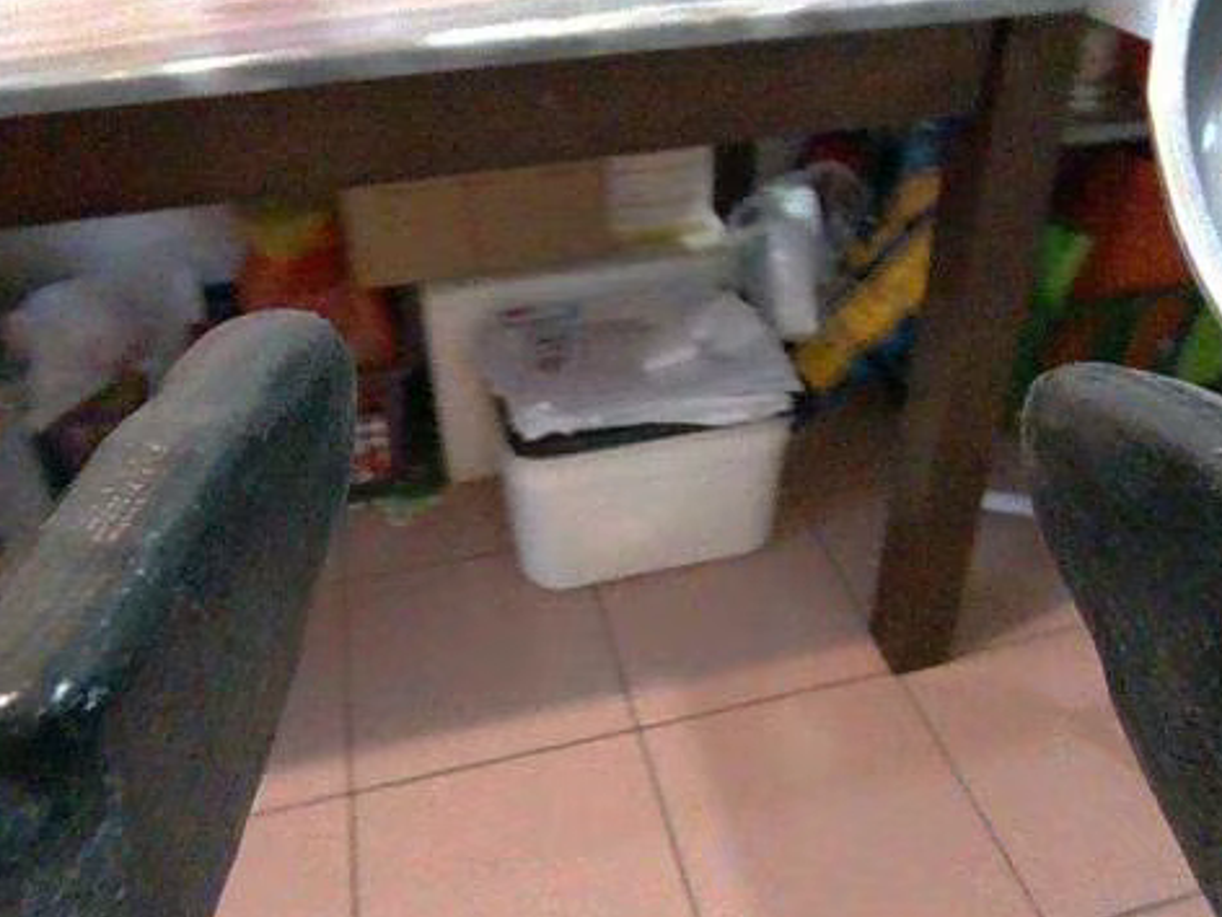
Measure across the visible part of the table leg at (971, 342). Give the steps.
Real size ≈ 7.6 cm
Edge pixels: (920, 332), (1012, 350)
Size in the image = √((1012 − 920)² + (350 − 332)²) = 94 px
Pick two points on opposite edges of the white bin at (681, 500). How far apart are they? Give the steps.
Real size ≈ 29.1 cm
Edge pixels: (510, 521), (775, 490)
Size in the image = √((775 − 510)² + (521 − 490)²) = 267 px
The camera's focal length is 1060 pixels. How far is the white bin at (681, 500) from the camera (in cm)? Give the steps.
Depth = focal length × real size / size in the image = 1060 × 29.1 / 267 = 115.5 cm
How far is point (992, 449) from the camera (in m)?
0.938
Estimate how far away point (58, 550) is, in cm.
6.3
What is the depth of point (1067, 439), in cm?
9.3
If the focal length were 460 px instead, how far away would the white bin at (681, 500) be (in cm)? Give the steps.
Depth = focal length × real size / size in the image = 460 × 29.1 / 267 = 50.1 cm
